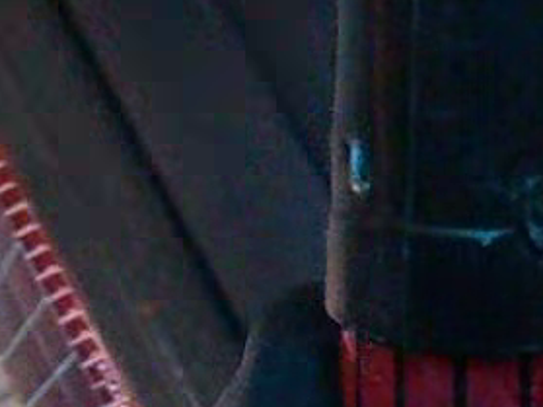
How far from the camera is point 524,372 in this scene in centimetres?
6.0

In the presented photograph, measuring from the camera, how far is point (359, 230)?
0.211ft

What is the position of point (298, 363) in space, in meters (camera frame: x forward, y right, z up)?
(0.070, 0.002, -0.014)

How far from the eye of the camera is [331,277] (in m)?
0.069

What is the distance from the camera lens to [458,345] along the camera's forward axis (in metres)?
0.059

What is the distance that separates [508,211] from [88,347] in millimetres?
603

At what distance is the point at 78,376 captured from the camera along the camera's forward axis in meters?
0.641

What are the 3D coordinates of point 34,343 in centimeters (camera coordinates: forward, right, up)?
(67.1, -19.2, -11.6)

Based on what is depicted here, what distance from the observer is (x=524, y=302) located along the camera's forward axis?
0.193 ft

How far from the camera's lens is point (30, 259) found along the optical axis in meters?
0.630

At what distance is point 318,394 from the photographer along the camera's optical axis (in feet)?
0.219

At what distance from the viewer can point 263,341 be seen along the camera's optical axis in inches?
2.89

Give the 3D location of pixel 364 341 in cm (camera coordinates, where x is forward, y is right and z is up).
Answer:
(6.4, 0.8, -1.1)
